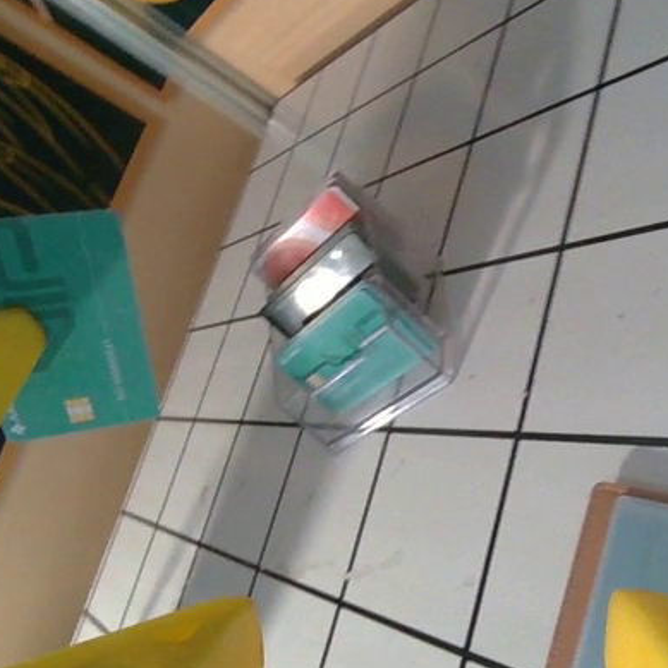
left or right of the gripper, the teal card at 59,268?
left
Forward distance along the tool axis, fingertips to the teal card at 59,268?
about 14.3 cm
